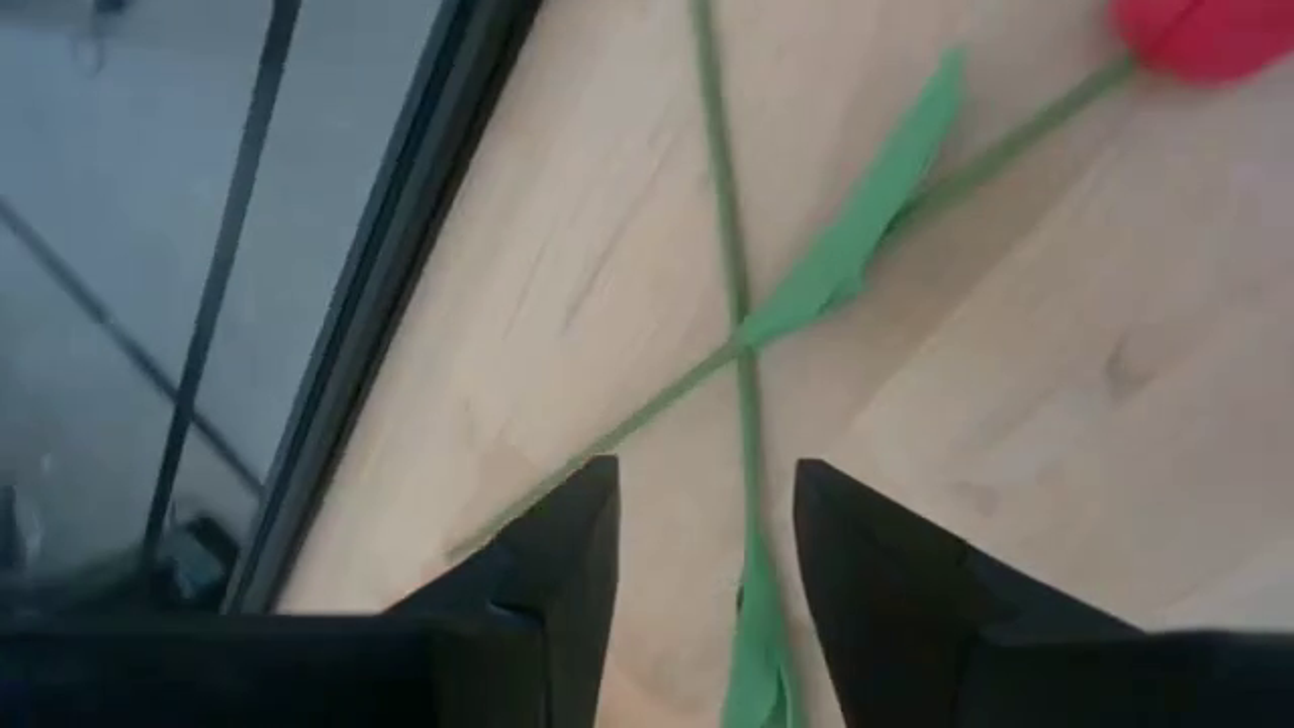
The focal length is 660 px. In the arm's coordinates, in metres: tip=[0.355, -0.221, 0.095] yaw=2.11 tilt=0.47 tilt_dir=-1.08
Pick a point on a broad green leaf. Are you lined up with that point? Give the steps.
Broad green leaf: pixel (819, 286)
Going straight down, the gripper lands at: (841, 330)
Gap right in the picture ≈ -0.008 m
Gap up in the picture ≈ 0.013 m
Picture right, in the arm's axes = (cos(yaw), sin(yaw)) = (cos(2.11), sin(2.11)) = (-0.513, 0.858)
Picture up, in the arm's axes = (-sin(yaw), cos(yaw)) = (-0.858, -0.513)
Move = gap right × picture right + gap up × picture up = -0.008 × (-0.513, 0.858) + 0.013 × (-0.858, -0.513) = (-0.007, -0.014) m
Target = tip + move = (0.355, -0.221) + (-0.007, -0.014) = (0.348, -0.235) m
Length of the move = √((-0.007)² + (-0.014)²) = 0.016 m
Lined up (within 0.02 m)? 0.016 < 0.02, so yes
